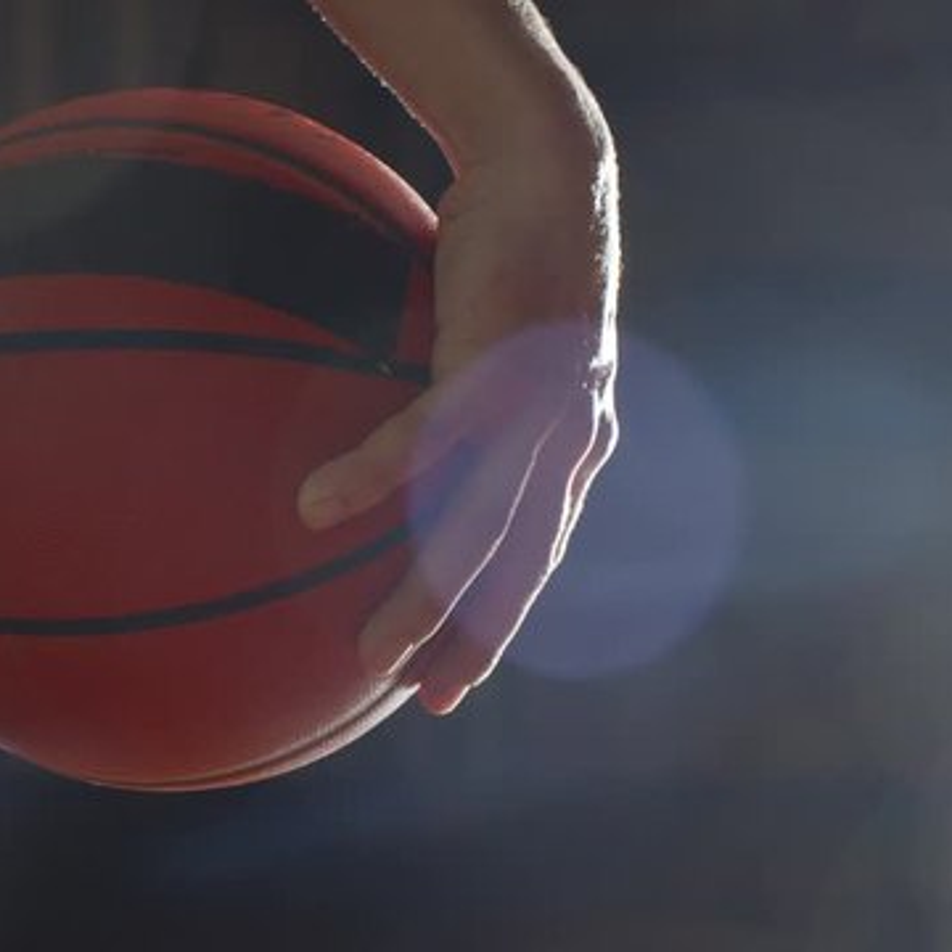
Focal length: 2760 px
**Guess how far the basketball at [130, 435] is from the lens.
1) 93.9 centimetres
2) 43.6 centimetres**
1

